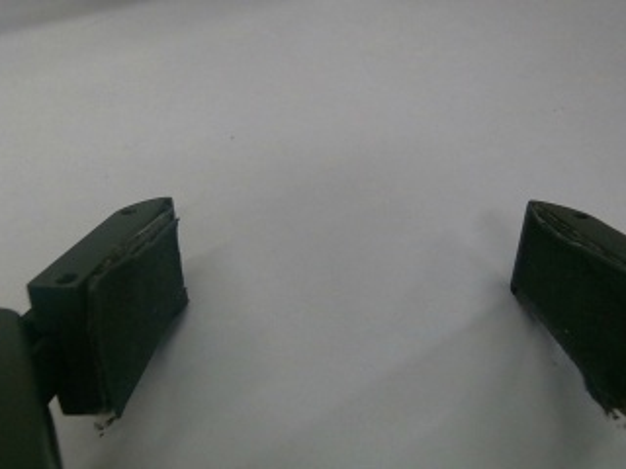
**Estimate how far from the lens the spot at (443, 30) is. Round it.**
Roughly 17 cm.

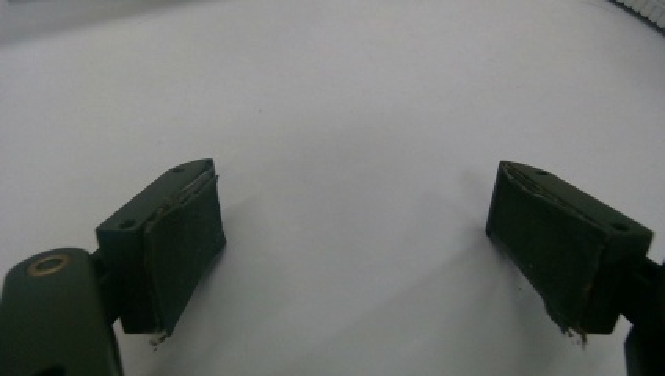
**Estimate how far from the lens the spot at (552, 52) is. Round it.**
Roughly 16 cm.

